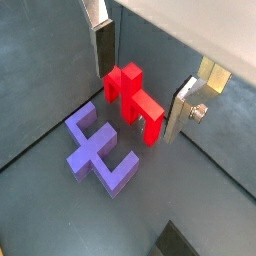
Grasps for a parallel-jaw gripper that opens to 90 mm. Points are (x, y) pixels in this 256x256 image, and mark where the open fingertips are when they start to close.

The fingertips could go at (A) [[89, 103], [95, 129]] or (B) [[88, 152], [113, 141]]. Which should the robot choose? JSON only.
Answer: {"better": "A", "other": "too_narrow"}

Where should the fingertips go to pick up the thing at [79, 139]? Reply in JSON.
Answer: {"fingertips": [[100, 126], [119, 153]]}

